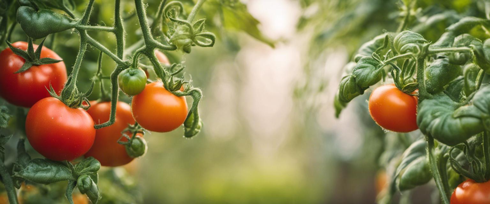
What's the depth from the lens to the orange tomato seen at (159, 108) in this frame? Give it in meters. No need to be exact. about 0.59 m
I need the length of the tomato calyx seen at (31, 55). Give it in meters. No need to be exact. about 0.06 m
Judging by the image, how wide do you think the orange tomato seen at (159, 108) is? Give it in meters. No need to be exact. about 0.05 m
